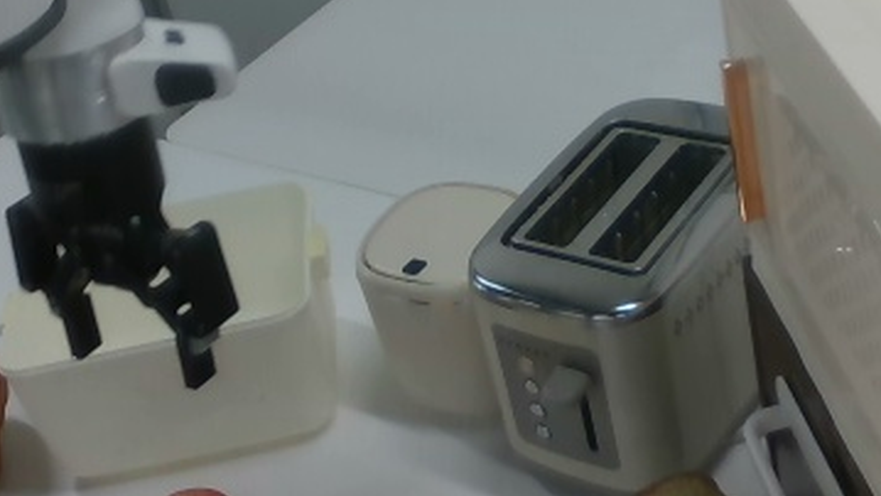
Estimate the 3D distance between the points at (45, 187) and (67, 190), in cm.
1.4
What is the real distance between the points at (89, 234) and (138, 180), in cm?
5.6
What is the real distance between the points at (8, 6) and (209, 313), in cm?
21.6
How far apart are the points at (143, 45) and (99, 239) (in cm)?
12.4
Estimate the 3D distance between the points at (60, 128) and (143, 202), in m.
0.07
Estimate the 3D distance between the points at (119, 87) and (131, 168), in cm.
5.2
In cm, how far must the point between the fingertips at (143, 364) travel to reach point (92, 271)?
7.2
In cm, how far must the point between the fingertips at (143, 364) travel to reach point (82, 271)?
7.2
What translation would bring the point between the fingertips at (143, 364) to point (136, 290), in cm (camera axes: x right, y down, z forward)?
0.6, -4.9, -5.7
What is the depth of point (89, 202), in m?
0.81
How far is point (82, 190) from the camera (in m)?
0.81
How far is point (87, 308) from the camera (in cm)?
91.9
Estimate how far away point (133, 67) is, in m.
0.79
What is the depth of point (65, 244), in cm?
87.3
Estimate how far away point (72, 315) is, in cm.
90.9
